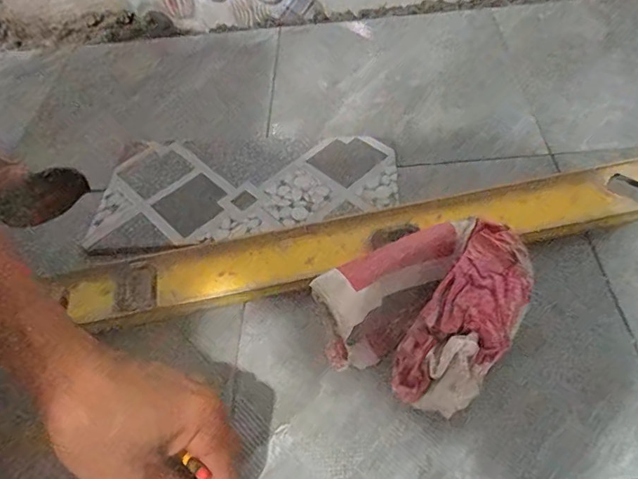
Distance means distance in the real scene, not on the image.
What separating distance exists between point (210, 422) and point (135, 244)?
227mm

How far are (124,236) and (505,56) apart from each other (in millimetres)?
497

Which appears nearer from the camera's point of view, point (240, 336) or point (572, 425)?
point (572, 425)

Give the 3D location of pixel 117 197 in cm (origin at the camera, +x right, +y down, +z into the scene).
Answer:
(-20.2, -4.3, 48.3)

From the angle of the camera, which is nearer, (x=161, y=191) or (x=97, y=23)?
(x=161, y=191)

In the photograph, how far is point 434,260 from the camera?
1.007 ft

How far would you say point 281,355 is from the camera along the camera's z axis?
0.357 meters

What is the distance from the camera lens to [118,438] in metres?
0.245

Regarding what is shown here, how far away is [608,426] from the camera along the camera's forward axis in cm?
28.9

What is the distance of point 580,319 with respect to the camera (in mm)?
334

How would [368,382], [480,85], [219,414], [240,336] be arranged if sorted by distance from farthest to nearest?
[480,85]
[240,336]
[368,382]
[219,414]

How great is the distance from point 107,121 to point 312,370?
405mm

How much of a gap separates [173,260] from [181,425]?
17.9 cm

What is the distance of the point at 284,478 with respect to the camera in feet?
0.992

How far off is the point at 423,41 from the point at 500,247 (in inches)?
17.06

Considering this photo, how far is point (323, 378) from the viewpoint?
33.8cm

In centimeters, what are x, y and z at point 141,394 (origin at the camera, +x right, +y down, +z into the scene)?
(-9.4, 8.3, 25.5)

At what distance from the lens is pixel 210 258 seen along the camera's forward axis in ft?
1.332

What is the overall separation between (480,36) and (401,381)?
1.660 ft

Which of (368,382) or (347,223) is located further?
(347,223)

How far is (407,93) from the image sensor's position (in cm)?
53.3

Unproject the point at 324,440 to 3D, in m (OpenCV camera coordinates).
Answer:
(0.004, 0.137, 0.313)

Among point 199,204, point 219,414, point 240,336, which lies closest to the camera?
point 219,414
